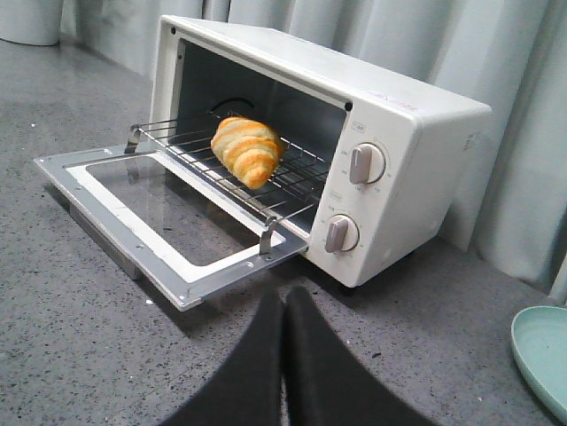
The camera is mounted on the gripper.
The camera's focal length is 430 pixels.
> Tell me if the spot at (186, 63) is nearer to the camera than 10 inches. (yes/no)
No
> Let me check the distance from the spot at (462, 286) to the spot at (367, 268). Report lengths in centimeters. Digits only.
18.2
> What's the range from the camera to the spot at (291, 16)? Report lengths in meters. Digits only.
0.772
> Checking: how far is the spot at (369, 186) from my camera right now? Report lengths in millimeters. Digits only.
391
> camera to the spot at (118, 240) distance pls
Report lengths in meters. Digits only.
0.398
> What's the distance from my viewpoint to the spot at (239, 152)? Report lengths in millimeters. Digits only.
469
